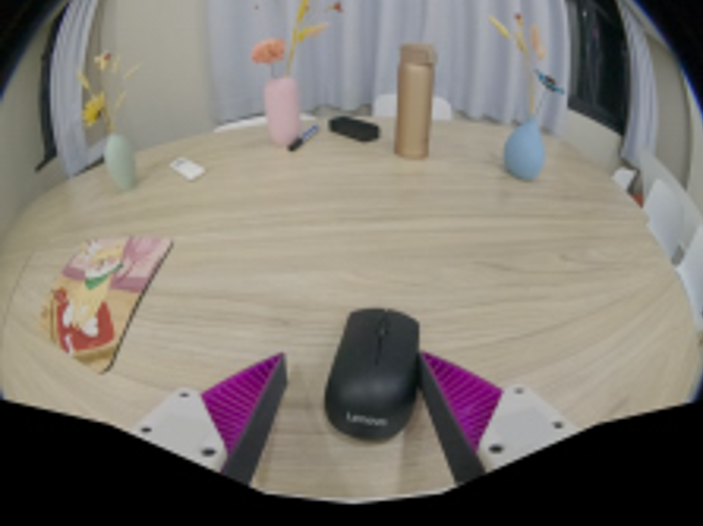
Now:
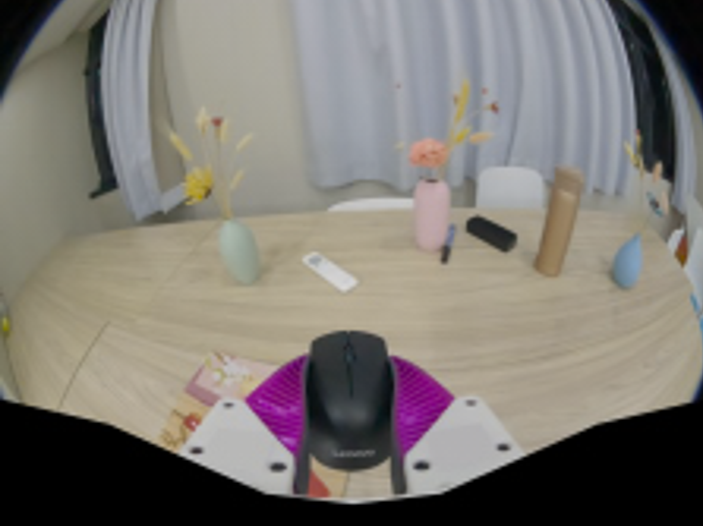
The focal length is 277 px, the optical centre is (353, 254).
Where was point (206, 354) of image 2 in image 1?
[81, 243]
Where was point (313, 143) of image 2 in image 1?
[215, 81]
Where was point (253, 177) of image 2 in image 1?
[165, 122]
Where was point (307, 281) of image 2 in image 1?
[167, 179]
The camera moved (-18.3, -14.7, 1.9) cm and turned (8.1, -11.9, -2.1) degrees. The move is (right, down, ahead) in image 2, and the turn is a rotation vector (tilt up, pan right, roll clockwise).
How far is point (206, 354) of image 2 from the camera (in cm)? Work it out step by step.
Same point in image 1: (81, 243)
Lens distortion: too large to triangulate
Depth ≈ 37.8 cm
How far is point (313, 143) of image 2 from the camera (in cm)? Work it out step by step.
Same point in image 1: (215, 81)
Lens distortion: too large to triangulate
Depth ≈ 100.2 cm
